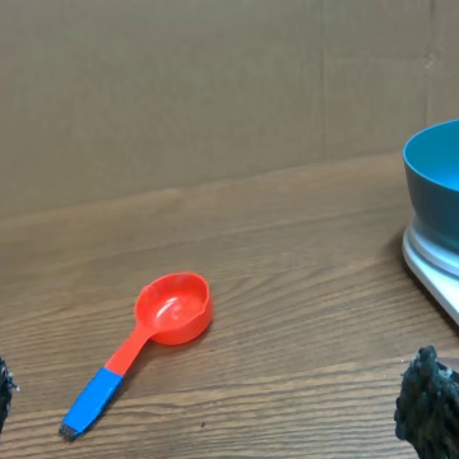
What's the horizontal offset of the scoop near (175, 304) from the tool tip in this view in centimeters?
3.1 to the left
How far away along the pointing direction is the scoop near (175, 304) from the gripper fingertips in centimeters?
22.0
